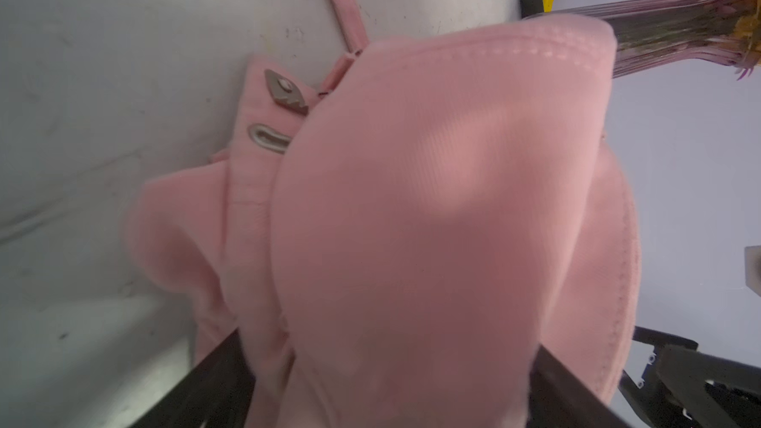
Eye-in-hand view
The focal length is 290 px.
to point at the vase near (x=712, y=23) how must the gripper move in left right and up down Answer: Right 12.2 inches, up 3.4 inches
For this image, determine the depth of the vase near (x=712, y=23). Answer: 10.6 inches
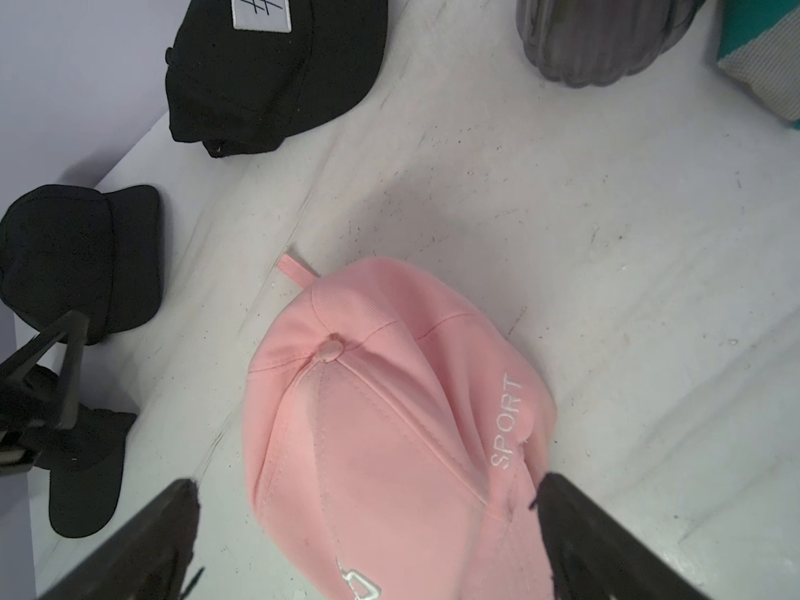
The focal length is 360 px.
to point at the black cap near (x=254, y=86) how must the gripper move in left right and up down Answer: Left 4.0 inches, up 3.9 inches
For this image, determine the depth of the pink cap near (x=396, y=403). Answer: 6.7 inches
